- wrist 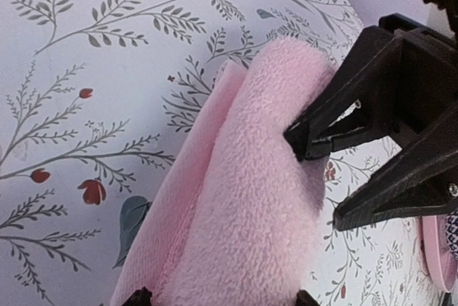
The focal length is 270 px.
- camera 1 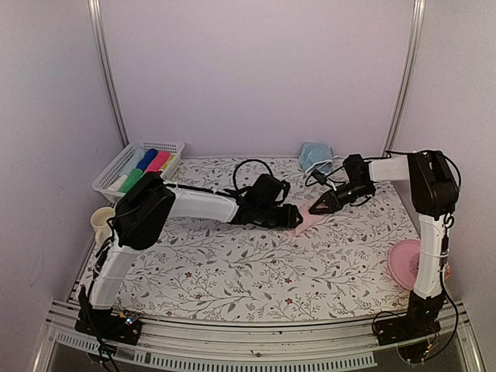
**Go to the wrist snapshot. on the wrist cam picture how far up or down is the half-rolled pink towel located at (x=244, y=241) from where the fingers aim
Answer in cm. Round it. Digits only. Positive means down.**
-3

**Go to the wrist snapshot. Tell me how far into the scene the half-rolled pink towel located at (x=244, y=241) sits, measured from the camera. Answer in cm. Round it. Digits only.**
8

